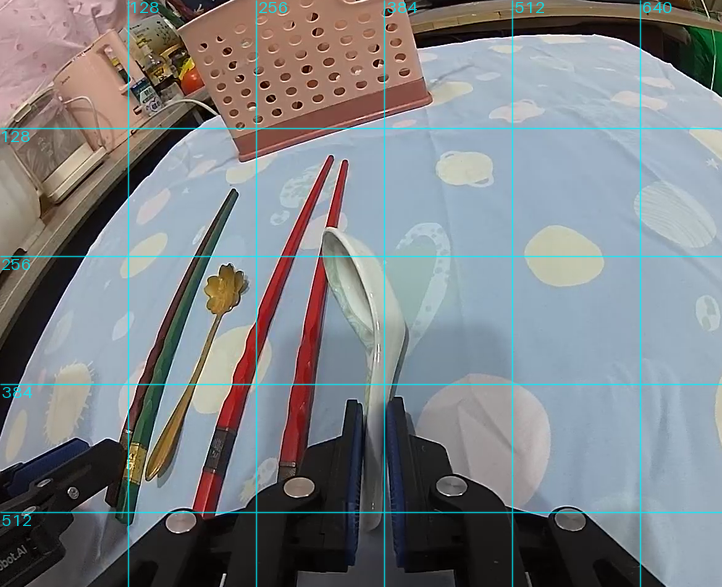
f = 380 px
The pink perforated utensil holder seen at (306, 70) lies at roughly 11.0 inches from the camera.
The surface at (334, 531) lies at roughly 2.5 inches from the camera.
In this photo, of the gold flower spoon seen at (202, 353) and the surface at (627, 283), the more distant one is the gold flower spoon seen at (202, 353).
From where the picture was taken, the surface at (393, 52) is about 10.7 inches away.
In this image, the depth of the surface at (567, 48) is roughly 13.3 inches.
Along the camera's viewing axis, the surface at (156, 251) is 10.9 inches out.
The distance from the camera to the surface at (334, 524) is 2.6 inches.
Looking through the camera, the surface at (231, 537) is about 2.4 inches away.
